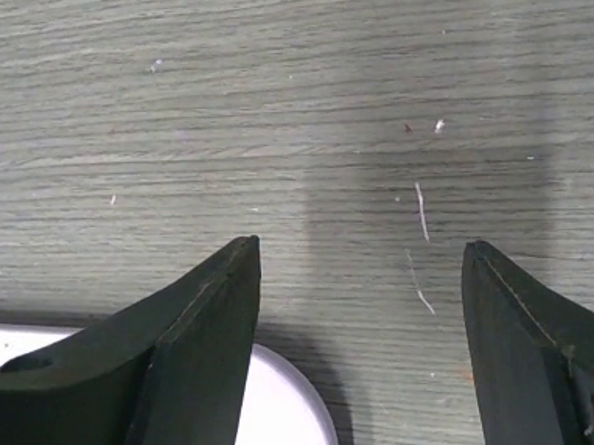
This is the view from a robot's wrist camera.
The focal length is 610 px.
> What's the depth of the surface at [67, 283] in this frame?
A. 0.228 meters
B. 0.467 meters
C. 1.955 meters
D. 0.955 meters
A. 0.228 meters
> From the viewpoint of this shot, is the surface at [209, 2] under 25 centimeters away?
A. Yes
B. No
A. Yes
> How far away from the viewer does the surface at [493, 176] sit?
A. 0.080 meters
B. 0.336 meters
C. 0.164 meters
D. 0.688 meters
C. 0.164 meters
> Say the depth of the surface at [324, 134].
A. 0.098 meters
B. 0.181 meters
B. 0.181 meters
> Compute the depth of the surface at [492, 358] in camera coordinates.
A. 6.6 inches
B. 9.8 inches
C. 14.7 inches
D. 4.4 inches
D. 4.4 inches
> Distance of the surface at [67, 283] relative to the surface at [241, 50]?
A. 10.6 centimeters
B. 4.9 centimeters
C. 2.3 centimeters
A. 10.6 centimeters
